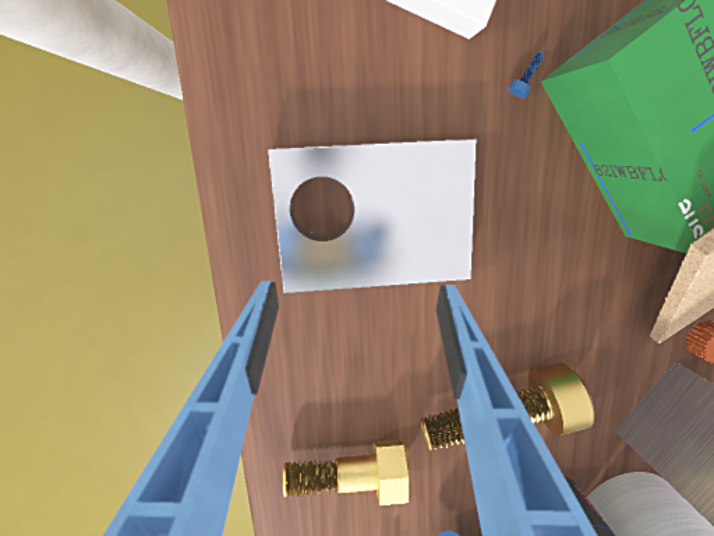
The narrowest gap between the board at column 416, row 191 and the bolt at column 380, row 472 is 10.2 cm.
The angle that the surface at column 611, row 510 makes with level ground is 90°.
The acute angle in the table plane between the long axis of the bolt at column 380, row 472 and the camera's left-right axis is 1°.
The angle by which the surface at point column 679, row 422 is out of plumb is 0°.
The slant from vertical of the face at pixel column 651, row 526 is 0°.
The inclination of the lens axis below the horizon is 73°.
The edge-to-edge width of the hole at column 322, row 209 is 3.2 cm.
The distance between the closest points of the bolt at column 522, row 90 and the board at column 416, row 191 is 3.1 cm.
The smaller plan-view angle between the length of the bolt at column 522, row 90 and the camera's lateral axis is 61°.
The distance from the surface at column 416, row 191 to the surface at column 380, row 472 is 15.9 cm.
